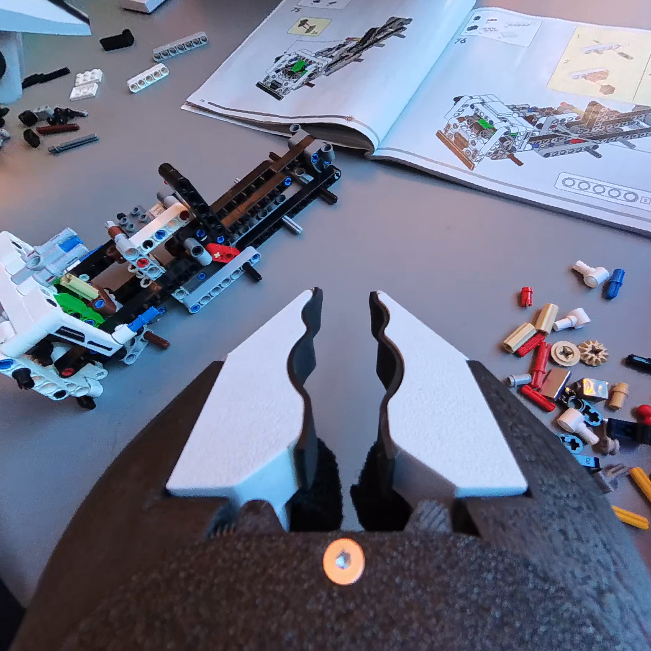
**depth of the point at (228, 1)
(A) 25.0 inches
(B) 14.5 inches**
(B) 14.5 inches

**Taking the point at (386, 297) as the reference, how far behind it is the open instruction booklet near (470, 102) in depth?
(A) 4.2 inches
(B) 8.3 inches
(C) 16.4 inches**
(A) 4.2 inches

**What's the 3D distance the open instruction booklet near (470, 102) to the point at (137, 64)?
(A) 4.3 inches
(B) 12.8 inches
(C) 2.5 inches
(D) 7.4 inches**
(B) 12.8 inches

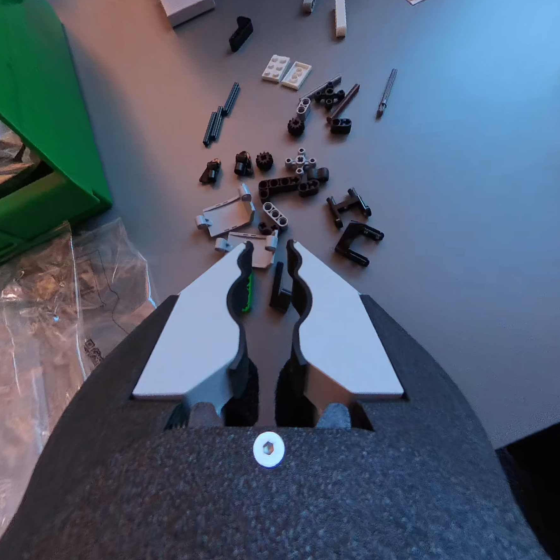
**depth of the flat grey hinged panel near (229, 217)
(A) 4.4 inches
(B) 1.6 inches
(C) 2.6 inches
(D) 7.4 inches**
(D) 7.4 inches

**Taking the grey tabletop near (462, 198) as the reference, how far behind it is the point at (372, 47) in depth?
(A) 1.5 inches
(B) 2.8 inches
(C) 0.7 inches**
(A) 1.5 inches

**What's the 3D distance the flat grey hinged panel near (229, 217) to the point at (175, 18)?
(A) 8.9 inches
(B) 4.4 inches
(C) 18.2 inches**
(A) 8.9 inches

